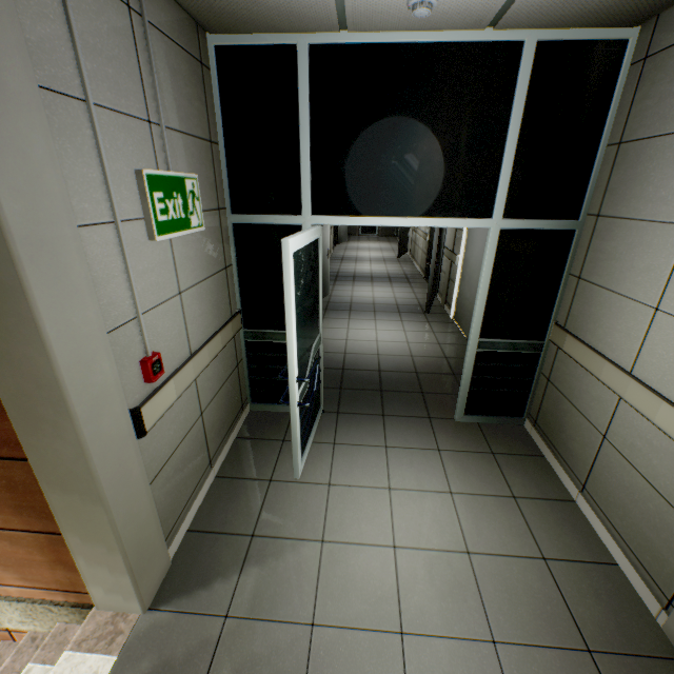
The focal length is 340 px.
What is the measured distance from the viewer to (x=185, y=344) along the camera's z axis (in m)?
2.35

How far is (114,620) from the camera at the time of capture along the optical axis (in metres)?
1.92

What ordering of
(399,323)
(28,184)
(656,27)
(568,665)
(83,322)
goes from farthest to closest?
(399,323), (656,27), (568,665), (83,322), (28,184)

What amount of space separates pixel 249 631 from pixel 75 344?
178 centimetres

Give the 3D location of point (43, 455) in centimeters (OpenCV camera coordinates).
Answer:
(-131, 53, 150)

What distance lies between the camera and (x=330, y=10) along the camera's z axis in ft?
6.88

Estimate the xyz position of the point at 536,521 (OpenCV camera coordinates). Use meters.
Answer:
(1.50, 1.39, 2.53)

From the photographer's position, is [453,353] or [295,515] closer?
[295,515]

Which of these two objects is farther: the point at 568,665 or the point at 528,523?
the point at 528,523

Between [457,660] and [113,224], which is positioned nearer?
[113,224]

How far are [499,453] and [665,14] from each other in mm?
3321

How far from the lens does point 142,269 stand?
6.07 feet

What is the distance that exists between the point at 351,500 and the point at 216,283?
2.08m

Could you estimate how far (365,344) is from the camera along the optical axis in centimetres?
540

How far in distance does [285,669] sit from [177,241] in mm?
2494

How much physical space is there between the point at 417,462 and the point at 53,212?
301 cm

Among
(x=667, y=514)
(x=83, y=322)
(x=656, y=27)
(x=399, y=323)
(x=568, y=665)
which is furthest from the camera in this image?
(x=399, y=323)

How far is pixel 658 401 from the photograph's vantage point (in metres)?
1.96

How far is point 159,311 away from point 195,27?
198cm

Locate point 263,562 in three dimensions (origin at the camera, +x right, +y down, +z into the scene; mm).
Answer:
(-483, 1491, 2225)

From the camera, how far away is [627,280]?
2293 millimetres

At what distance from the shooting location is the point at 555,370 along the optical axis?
10.1 feet

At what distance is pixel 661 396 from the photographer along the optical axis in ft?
6.41
